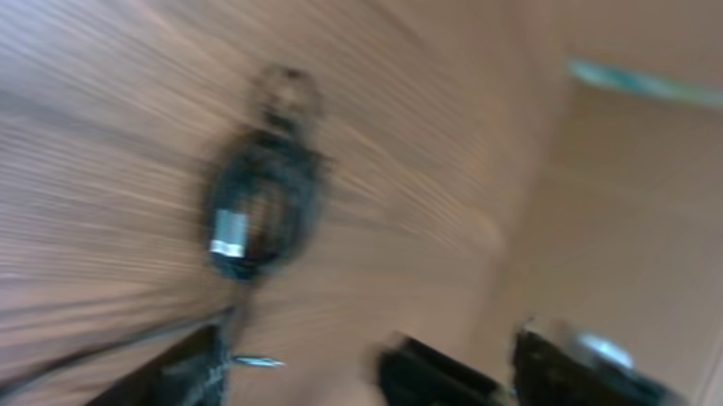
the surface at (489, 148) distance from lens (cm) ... 67.6
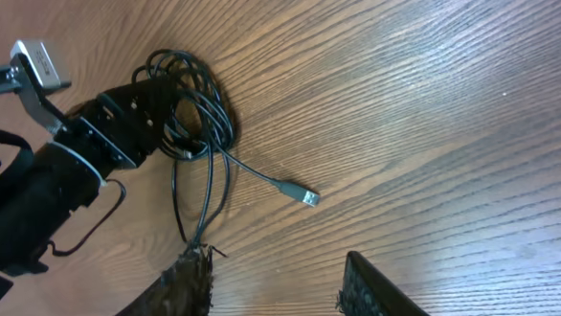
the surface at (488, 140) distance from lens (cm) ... 22.4
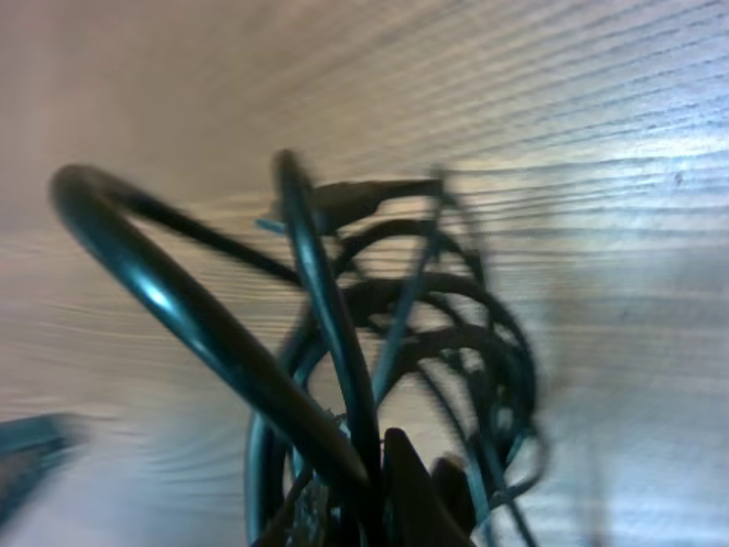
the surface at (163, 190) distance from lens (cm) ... 38.2
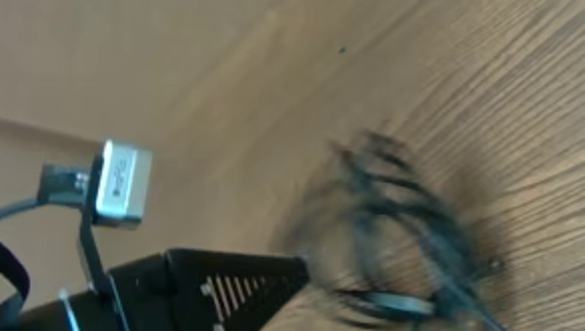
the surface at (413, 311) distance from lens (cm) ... 51.7
